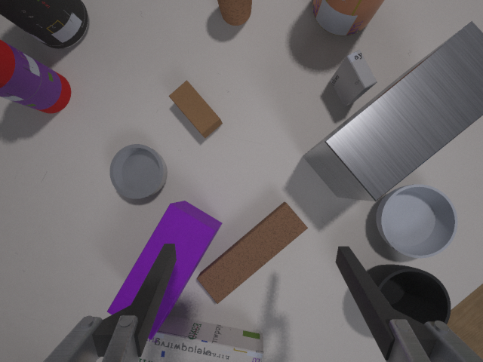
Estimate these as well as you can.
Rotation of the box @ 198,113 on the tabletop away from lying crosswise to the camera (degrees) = 50
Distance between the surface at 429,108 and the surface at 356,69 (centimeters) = 7.1
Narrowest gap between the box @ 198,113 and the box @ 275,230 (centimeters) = 11.0
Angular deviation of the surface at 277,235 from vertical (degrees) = 90
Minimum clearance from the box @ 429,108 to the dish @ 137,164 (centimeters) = 14.8
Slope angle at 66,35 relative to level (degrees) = 90
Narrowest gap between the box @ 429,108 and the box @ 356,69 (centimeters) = 1.0
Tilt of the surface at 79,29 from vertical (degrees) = 0
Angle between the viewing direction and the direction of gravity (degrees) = 3
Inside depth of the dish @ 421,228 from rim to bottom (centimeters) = 2.0
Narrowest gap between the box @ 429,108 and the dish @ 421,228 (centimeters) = 2.6
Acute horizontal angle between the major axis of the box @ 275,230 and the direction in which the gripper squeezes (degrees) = 41
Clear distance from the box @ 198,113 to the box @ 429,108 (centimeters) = 9.5
